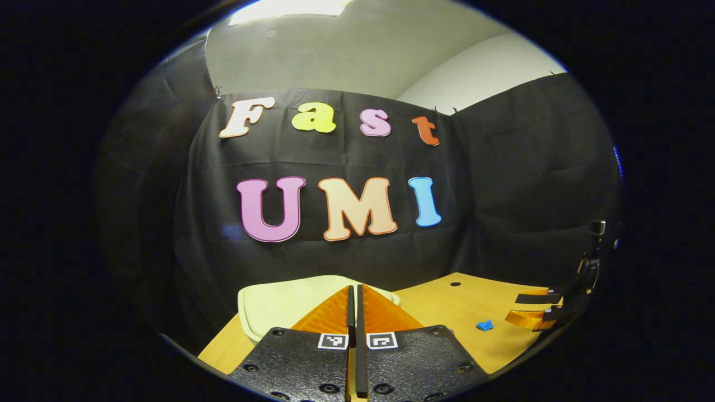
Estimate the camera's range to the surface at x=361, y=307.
Depth: 0.099 m.
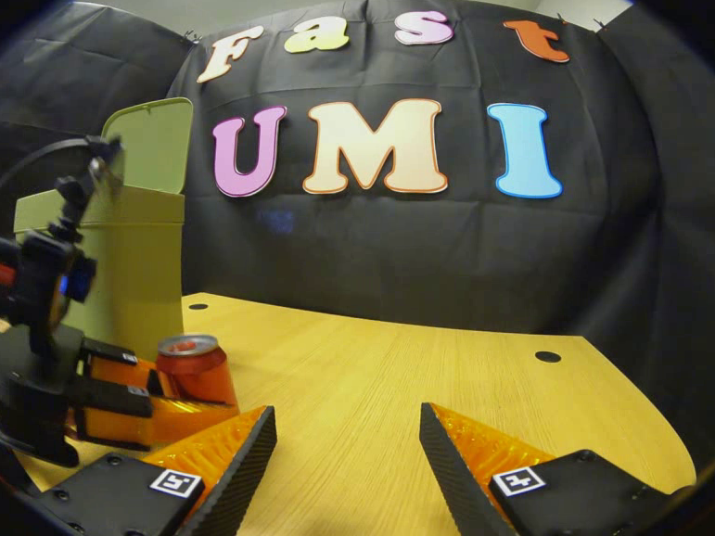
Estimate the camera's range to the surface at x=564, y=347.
Depth: 0.534 m.
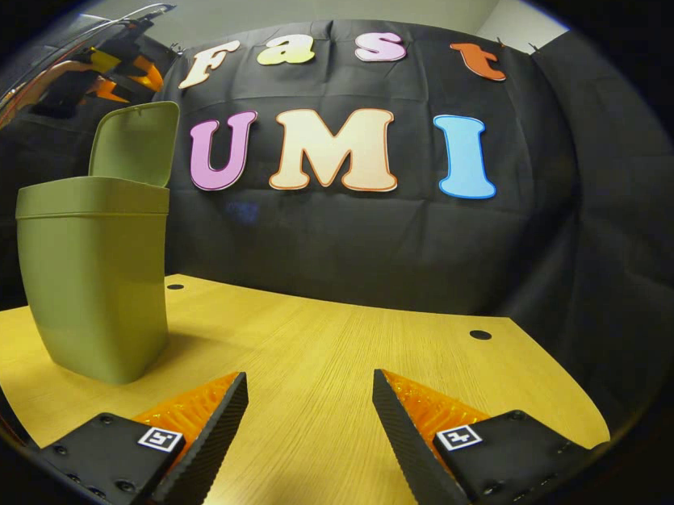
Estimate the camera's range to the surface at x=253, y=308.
Depth: 0.620 m.
